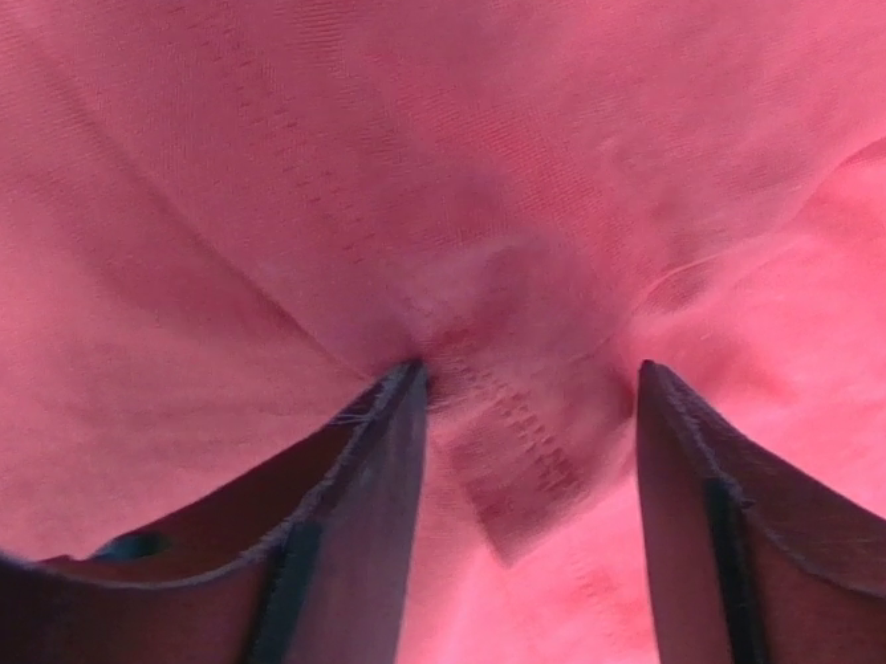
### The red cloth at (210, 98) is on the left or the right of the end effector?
Pretty sure it's left.

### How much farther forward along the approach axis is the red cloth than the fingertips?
I'd say 13 millimeters.

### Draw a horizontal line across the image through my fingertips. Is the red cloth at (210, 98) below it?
No.

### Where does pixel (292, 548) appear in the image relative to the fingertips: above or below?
Pixel (292, 548) appears below the fingertips in the image.

